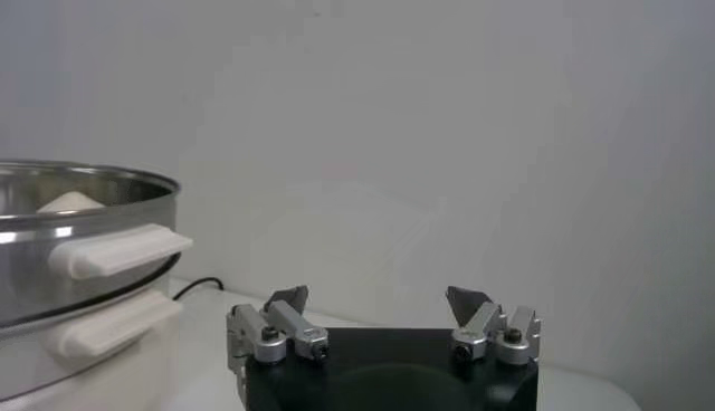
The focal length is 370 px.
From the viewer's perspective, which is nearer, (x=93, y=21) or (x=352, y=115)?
(x=352, y=115)

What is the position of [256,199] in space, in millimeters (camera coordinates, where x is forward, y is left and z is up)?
(614, 174, 17)

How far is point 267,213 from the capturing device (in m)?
0.61

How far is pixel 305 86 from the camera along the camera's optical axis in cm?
56.8

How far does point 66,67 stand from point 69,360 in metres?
0.64

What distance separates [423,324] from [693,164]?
1.316 feet

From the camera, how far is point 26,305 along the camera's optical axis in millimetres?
242

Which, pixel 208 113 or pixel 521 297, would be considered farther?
pixel 208 113

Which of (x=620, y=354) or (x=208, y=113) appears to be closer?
(x=620, y=354)

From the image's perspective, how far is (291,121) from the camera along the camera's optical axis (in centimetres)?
58.1

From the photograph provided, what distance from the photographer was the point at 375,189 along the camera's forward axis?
55.8 cm

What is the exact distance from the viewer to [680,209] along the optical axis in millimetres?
453

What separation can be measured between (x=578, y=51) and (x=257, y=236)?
53.1 cm

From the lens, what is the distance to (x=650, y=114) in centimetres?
44.5

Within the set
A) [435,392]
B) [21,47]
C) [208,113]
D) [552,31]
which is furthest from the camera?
[21,47]

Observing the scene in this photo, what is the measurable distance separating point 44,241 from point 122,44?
0.55 m

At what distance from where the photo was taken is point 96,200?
446 millimetres

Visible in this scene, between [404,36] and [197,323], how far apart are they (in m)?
0.51

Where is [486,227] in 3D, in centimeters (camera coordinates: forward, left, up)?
(52.0, -17.5, -2.4)

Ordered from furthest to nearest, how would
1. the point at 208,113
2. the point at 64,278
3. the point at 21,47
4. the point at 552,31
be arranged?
the point at 21,47 > the point at 208,113 > the point at 552,31 > the point at 64,278

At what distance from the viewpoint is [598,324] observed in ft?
1.64

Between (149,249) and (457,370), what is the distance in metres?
0.24

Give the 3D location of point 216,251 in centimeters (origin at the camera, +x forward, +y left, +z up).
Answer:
(64.9, 25.5, -7.4)
